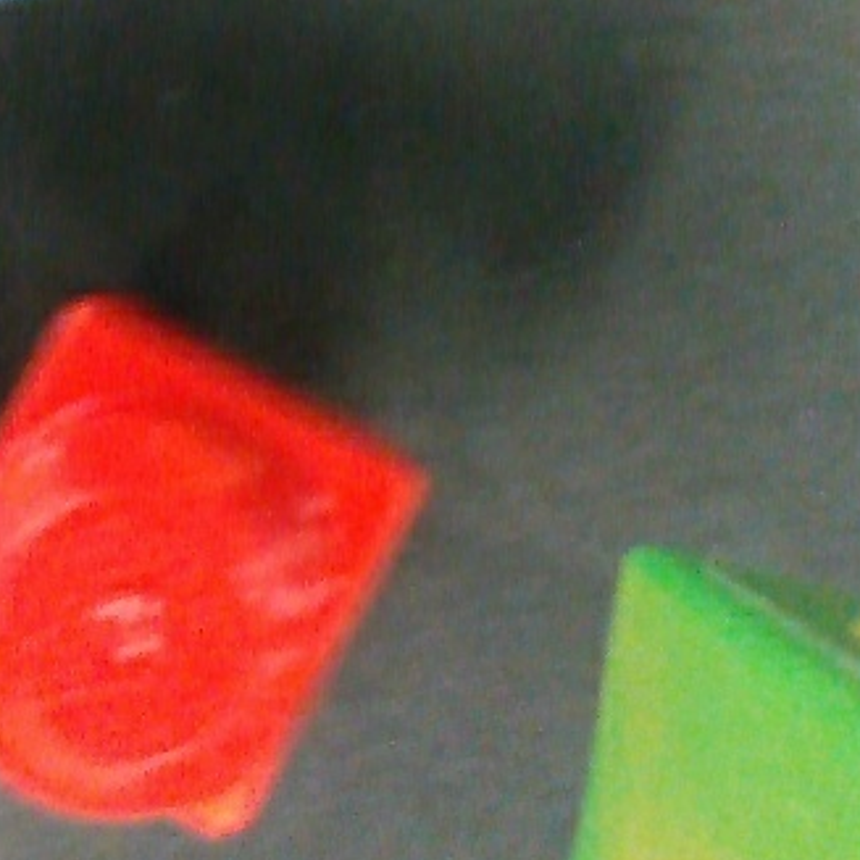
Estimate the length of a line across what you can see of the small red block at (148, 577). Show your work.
Physical size: about 3.6 cm
Opposite edges: (31, 800), (256, 375)
Size in pixels = sqrt((256 - 31)^2 + (800 - 375)^2) = 481 px
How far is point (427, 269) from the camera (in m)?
0.161
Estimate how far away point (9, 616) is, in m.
0.105
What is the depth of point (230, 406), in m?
0.122
